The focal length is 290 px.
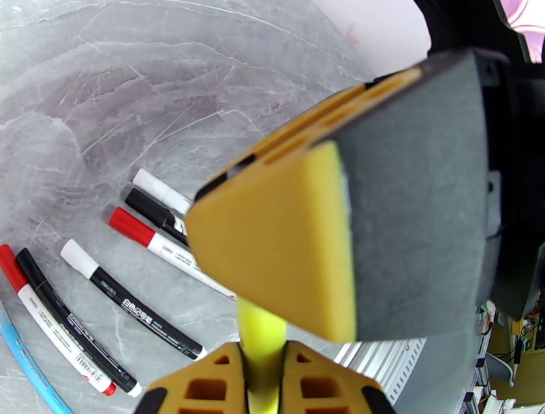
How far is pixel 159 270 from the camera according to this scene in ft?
0.725

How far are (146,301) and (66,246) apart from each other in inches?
3.15

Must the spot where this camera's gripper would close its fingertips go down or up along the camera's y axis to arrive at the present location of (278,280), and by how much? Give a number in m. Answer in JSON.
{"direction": "up", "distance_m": 0.037}

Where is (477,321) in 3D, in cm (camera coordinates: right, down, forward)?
(57.5, 29.1, 55.7)

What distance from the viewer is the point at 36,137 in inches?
7.09

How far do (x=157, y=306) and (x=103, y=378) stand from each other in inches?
3.19

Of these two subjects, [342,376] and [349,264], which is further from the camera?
[342,376]

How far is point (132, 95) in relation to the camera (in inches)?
9.34

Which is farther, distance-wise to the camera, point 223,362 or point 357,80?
point 357,80

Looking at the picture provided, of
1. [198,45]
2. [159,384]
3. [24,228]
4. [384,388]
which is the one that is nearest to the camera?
[159,384]

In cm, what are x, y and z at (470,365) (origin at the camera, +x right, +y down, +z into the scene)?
(54.1, 40.1, 50.8)

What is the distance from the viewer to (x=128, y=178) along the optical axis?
22.3cm

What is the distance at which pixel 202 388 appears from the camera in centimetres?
6.9

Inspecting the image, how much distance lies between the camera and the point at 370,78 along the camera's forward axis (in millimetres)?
482

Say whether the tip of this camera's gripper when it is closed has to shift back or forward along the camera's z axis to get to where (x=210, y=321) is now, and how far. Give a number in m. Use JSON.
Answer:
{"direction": "forward", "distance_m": 0.143}

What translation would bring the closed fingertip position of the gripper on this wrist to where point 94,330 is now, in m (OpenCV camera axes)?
(-0.139, 0.044, 0.089)

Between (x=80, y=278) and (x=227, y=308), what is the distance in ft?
0.431

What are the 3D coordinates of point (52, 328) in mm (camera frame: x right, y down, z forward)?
(-158, 85, 150)

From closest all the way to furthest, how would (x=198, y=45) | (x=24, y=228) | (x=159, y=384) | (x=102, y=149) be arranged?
1. (x=159, y=384)
2. (x=24, y=228)
3. (x=102, y=149)
4. (x=198, y=45)

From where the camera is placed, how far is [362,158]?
0.035 m

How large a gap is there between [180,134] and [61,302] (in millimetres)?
185

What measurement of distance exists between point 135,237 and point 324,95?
322mm

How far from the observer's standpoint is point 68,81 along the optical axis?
0.663ft

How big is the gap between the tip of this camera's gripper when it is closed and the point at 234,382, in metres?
0.028

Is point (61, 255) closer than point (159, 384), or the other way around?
point (159, 384)

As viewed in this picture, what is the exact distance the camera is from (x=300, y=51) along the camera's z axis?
0.386m

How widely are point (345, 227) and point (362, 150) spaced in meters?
0.010
